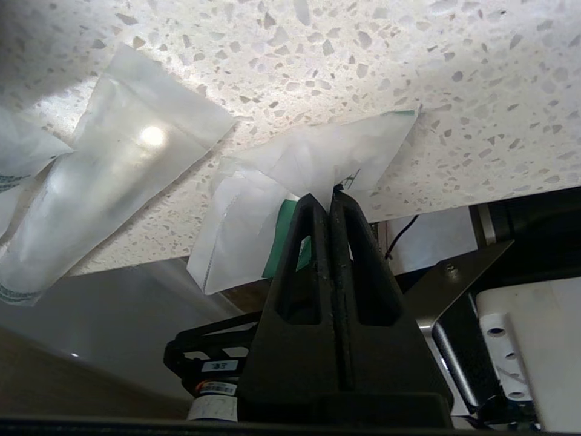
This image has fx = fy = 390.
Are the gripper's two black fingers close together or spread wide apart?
The two black fingers are close together.
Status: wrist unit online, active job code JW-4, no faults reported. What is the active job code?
JW-4
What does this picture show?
A black two-fingered gripper reaches over a translucent packet with a green patch at the edge of a speckled surface, with more translucent packaging to the left.
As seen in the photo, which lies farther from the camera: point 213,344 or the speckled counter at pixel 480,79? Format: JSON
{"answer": "point 213,344"}
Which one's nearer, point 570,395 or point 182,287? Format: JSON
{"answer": "point 570,395"}
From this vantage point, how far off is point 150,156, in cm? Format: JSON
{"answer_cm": 14.9}
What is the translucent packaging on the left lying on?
It is lying on the pale speckled surface.
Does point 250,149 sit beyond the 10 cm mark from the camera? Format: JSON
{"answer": true}
